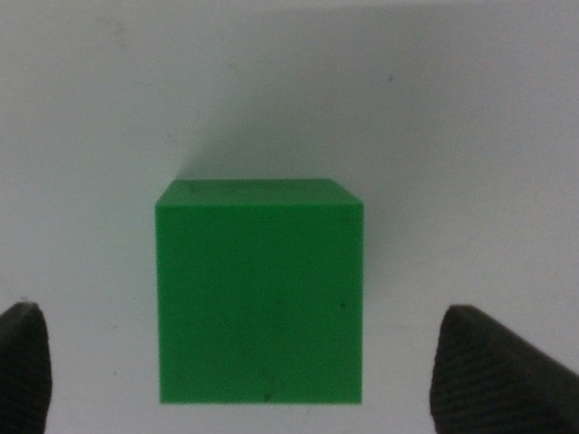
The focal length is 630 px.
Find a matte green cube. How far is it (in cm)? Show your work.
Position in the image: (258, 237)
Edge pixels: (159, 291), (360, 291)
Size in pixels = 360 − 159 = 201 px
True size ≈ 4.8 cm
Distance = focal length × true size ÷ size in pixels = 630 × 4.8 ÷ 201 = 15.0 cm
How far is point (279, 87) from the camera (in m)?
0.19
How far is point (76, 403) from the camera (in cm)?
21.0
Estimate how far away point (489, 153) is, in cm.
19.6
